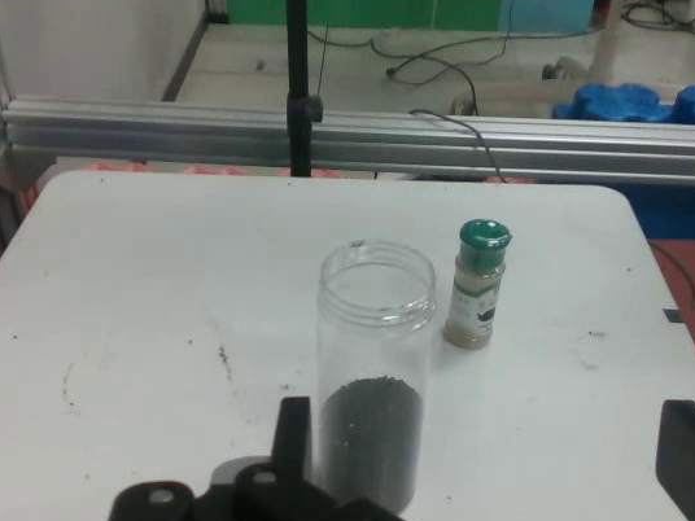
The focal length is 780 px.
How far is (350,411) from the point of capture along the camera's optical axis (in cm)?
43.5

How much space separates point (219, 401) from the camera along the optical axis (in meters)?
0.572

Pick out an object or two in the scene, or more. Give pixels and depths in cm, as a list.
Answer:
- jar (376, 372): 41.3 cm
- green cap (485, 239): 57.1 cm

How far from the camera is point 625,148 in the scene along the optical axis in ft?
3.369

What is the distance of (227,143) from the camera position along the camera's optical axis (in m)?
1.017

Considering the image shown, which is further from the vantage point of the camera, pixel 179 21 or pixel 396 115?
pixel 179 21

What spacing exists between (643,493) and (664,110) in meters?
0.740

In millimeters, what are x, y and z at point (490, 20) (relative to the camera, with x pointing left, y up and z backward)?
(-479, 806, -2662)

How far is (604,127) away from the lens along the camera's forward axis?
1045mm

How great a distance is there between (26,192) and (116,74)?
2.128ft

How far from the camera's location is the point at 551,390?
58.9 cm

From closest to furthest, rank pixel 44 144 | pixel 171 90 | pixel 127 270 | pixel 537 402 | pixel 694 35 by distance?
pixel 537 402
pixel 127 270
pixel 44 144
pixel 171 90
pixel 694 35

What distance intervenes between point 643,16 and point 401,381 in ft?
9.374

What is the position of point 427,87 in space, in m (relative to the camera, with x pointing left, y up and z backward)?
(-0.239, 0.520, -2.369)

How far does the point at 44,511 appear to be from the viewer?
1.623ft

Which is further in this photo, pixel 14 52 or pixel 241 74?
pixel 241 74

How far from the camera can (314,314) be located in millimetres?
650

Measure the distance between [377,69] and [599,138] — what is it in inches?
59.96
